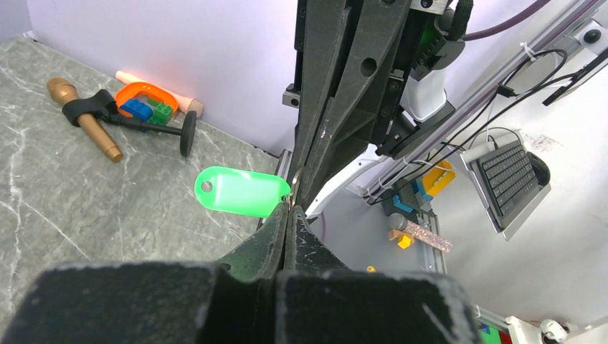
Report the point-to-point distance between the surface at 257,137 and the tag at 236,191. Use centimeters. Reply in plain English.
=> Roughly 76.8 centimetres in a straight line.
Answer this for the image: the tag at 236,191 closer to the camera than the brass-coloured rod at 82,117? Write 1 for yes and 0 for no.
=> 1
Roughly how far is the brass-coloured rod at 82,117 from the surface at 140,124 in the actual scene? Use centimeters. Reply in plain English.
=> Approximately 10.9 centimetres.
